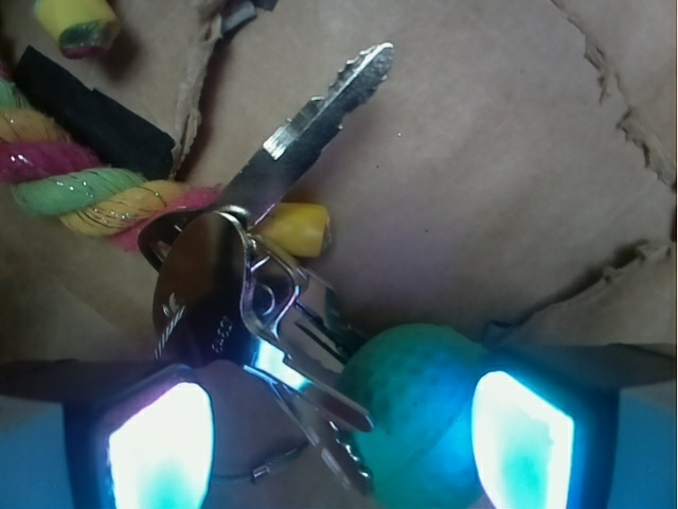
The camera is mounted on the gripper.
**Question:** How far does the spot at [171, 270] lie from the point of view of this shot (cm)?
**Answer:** approx. 7.3 cm

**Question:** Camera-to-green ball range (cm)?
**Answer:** approx. 6.5 cm

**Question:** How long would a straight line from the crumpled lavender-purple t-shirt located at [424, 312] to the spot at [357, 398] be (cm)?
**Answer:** There isn't a crumpled lavender-purple t-shirt in this view.

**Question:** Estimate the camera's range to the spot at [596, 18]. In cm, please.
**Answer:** approx. 6.6 cm

